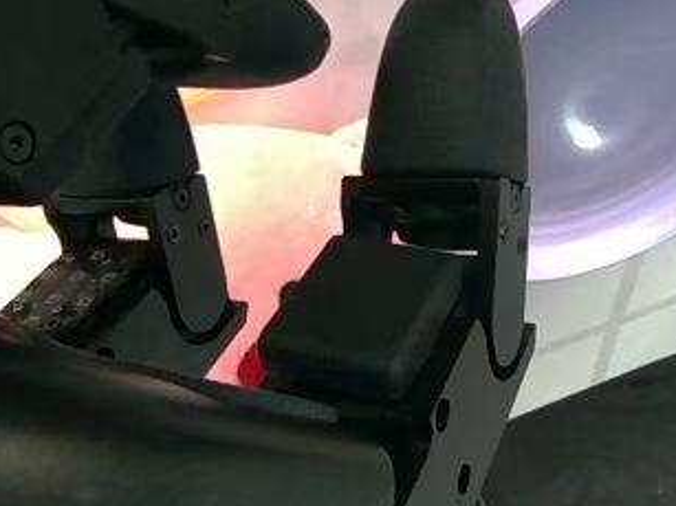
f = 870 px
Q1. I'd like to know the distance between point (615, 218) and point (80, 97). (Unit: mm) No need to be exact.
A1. 348 mm

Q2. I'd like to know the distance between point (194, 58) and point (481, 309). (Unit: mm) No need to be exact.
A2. 53 mm

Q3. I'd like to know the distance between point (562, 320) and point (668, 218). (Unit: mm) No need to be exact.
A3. 146 mm

